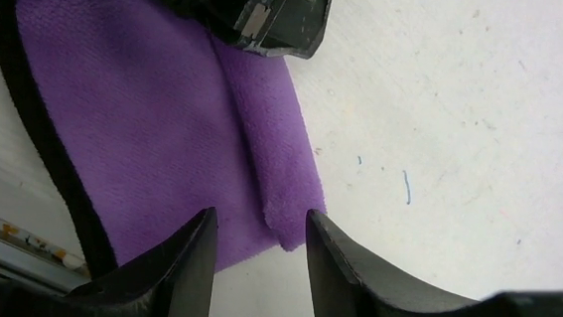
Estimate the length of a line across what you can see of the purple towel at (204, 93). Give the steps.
Actual size ≈ 10.6 cm
Edge pixels: (66, 151), (283, 62)
Size in pixels = √((283 − 66)² + (151 − 62)²) = 235 px
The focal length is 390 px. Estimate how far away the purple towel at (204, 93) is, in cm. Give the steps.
Distance = focal length × actual size ÷ size in pixels = 390 × 10.6 ÷ 235 = 17.6 cm
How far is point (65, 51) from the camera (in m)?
0.16
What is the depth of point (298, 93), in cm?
22.3
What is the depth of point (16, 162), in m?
0.17
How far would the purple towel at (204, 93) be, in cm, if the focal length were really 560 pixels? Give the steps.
Distance = focal length × actual size ÷ size in pixels = 560 × 10.6 ÷ 235 = 25.3 cm
